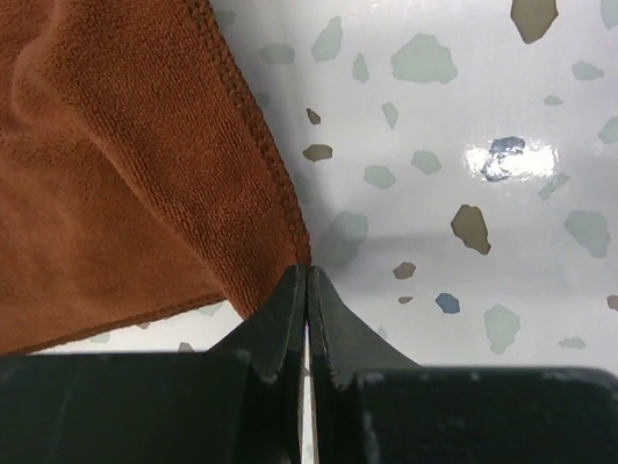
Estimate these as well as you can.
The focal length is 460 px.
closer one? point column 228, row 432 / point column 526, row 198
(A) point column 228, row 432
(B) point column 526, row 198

(A) point column 228, row 432

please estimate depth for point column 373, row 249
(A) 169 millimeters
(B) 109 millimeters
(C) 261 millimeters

(A) 169 millimeters

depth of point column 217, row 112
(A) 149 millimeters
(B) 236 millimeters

(A) 149 millimeters

